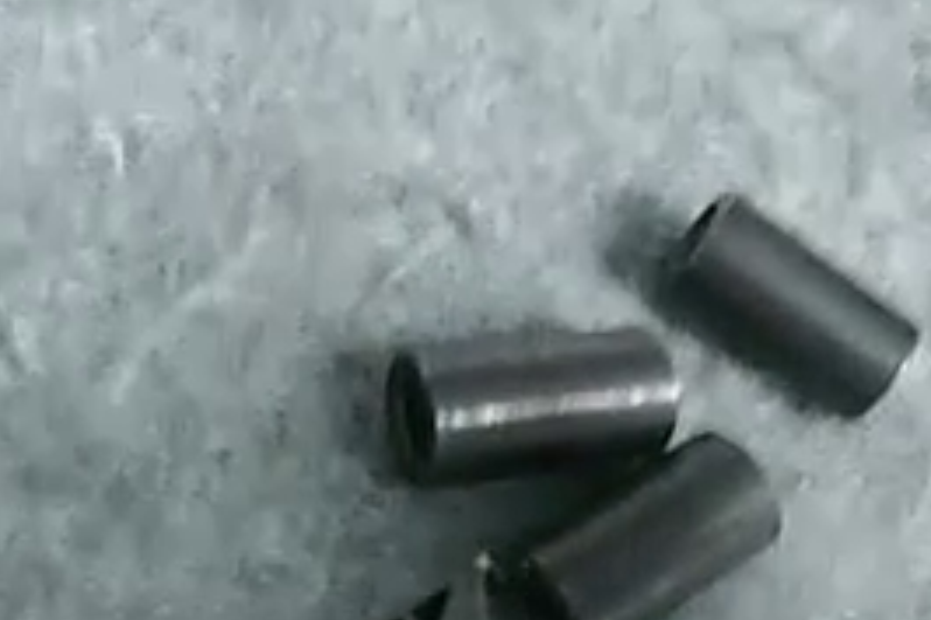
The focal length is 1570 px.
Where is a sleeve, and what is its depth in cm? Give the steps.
Position in the image: (533, 408)
Endpoints: (387, 424), (672, 369)
Size in pixels = √((672 − 387)² + (424 − 369)²) = 290 px
Physical size ≈ 3.7 cm
Distance from the camera = focal length × physical size ÷ size in pixels = 1570 × 3.7 ÷ 290 = 20.0 cm
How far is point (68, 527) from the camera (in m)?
0.181
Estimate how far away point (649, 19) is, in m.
0.248
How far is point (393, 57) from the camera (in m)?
0.226
